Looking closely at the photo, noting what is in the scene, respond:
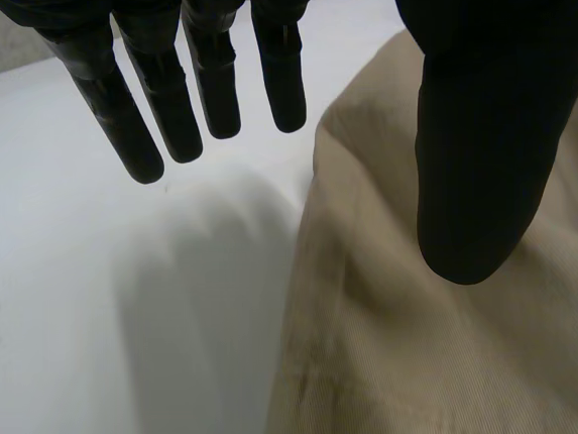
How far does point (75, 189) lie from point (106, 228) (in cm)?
6.6

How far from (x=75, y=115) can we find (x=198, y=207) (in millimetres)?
249

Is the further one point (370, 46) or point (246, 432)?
point (370, 46)

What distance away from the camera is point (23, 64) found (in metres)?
0.61

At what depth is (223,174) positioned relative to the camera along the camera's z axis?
25.1cm

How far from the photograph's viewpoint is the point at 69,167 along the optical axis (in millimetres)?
301

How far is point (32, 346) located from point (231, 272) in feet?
0.30

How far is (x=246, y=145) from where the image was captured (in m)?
0.27

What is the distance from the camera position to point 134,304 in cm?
17.9

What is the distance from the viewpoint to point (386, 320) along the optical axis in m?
0.15

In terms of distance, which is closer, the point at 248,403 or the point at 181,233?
the point at 248,403

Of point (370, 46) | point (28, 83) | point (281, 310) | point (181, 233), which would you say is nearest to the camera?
point (281, 310)

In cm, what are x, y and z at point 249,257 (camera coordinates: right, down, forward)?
(-1.9, 2.0, 18.9)

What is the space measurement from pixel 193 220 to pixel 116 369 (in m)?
0.09

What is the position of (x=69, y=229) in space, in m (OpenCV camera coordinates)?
(-0.132, 0.008, 0.234)

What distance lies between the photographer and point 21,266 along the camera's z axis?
8.40 inches

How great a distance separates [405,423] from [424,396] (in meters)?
0.01

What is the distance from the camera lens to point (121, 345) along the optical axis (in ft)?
0.53

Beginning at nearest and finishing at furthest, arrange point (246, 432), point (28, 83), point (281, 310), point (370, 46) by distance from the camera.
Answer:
point (246, 432)
point (281, 310)
point (370, 46)
point (28, 83)

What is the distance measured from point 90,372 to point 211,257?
0.07 m

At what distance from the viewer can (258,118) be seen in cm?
30.5

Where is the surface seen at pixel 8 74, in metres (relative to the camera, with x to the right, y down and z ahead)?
(-0.419, -0.213, 0.585)
